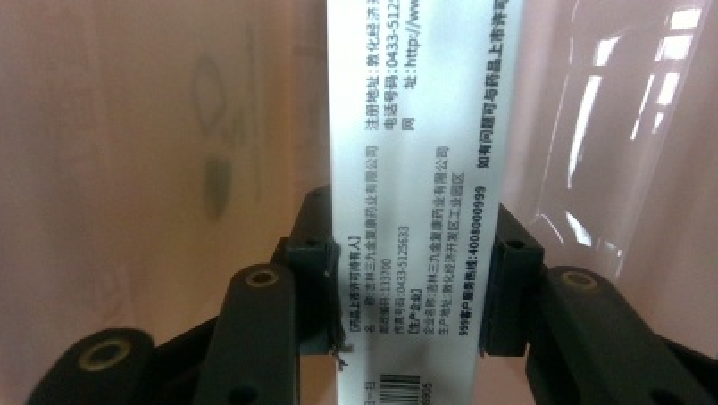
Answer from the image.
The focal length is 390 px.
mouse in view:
no
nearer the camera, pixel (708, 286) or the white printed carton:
the white printed carton
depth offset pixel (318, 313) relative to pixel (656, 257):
-8 centimetres
